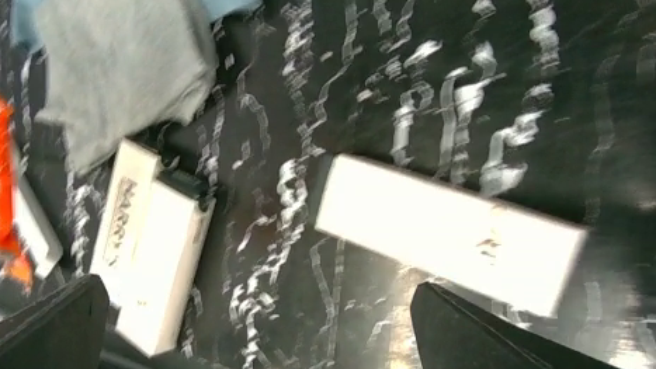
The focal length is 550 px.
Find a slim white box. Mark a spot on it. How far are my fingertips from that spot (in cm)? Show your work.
Where the fingertips would meet: pixel (253, 293), depth ≈ 14.9 cm
Slim white box: pixel (499, 250), depth ≈ 33.8 cm
Ahead = object depth - fingertip depth = 33.8 - 14.9 = 18.9 cm
Right of the fingertips ≈ 14.9 cm
Down from the fingertips ≈ -0.2 cm
Total distance = sqrt(ahead^2 + right^2 + down^2) = sqrt(18.9^2 + 14.9^2 + (-0.2)^2) = 24.1 cm
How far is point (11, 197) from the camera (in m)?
0.388
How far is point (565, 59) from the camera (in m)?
0.343
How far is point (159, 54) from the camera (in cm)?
51.1
